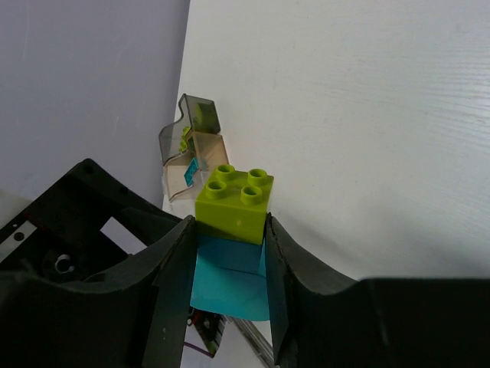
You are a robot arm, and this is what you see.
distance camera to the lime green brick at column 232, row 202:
5 in
